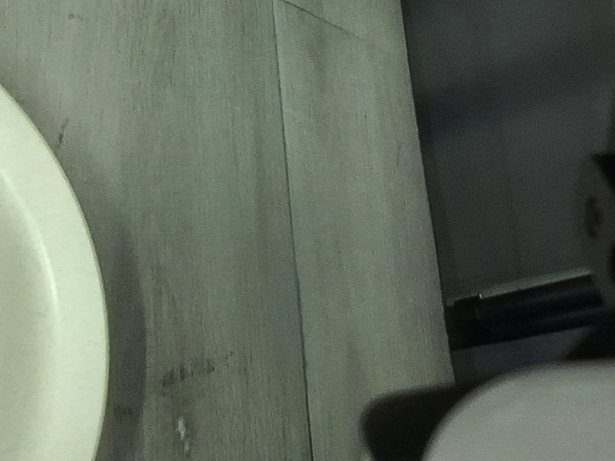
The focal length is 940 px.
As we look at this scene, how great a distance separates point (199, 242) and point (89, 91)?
0.096m

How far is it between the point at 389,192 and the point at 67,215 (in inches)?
11.55

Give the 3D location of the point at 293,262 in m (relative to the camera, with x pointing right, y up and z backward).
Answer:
(-0.008, -0.018, -0.547)

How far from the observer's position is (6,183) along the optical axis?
0.395 meters

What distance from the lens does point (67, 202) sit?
398 millimetres

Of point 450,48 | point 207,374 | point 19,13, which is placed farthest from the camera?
point 450,48

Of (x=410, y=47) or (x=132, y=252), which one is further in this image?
(x=410, y=47)

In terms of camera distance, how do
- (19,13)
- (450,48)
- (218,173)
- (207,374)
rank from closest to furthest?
(19,13), (207,374), (218,173), (450,48)

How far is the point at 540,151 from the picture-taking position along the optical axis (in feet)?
2.337

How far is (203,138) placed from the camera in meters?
0.510

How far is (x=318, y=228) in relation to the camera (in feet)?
1.883

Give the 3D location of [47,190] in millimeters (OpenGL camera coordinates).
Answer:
(-109, 17, -397)

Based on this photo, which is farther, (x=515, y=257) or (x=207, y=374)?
(x=515, y=257)

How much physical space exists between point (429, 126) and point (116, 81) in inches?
14.10

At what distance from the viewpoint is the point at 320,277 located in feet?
1.854

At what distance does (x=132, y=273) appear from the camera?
450 mm

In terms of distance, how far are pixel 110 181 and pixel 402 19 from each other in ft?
1.156

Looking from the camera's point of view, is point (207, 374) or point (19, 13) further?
point (207, 374)

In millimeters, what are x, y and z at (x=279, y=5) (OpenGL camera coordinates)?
(-18, 144, -597)

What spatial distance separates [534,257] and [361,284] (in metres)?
0.183

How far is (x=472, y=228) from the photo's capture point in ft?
2.454

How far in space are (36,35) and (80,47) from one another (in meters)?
0.025

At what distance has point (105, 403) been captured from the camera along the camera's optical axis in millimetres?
388
